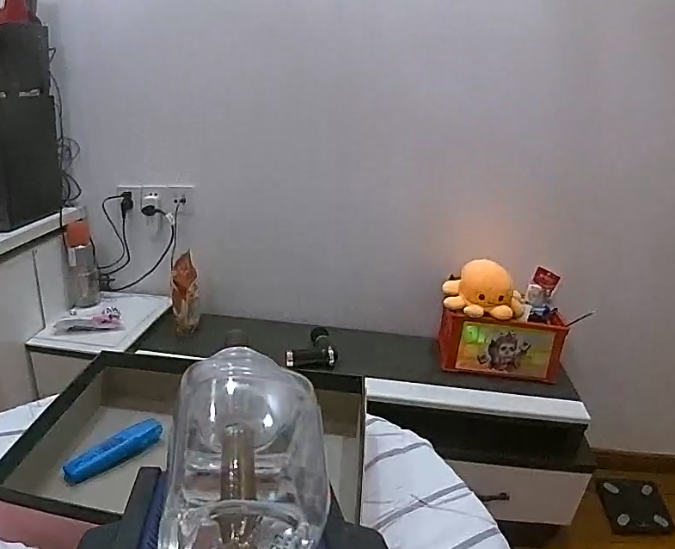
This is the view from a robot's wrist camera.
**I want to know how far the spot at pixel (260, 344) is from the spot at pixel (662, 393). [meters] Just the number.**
1.35

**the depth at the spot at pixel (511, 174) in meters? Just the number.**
1.41

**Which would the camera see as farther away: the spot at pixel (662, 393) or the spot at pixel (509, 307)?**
spot at pixel (662, 393)

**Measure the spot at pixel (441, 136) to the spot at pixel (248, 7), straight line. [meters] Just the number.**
0.63

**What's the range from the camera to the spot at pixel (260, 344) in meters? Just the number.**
1.40

